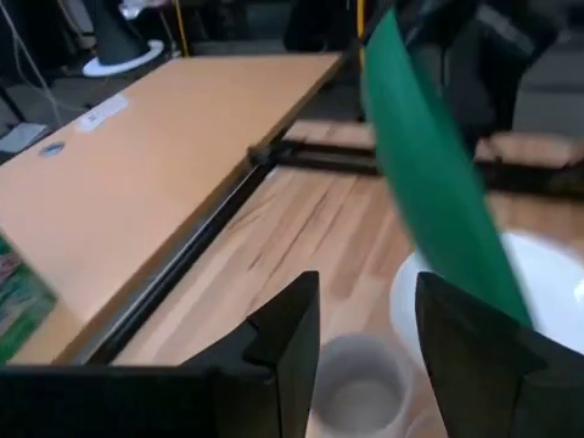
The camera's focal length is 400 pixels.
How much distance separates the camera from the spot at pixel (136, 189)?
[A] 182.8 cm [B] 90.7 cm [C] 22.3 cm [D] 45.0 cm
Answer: B
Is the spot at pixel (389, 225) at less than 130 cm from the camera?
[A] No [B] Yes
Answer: B
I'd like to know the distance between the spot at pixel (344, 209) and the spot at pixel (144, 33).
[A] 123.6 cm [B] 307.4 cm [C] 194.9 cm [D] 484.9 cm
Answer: C
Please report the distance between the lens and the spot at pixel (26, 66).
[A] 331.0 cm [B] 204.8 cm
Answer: A
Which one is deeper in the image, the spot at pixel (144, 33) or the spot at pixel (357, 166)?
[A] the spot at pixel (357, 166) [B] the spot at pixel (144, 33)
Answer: B
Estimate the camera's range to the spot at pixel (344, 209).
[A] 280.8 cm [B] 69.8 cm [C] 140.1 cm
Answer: B
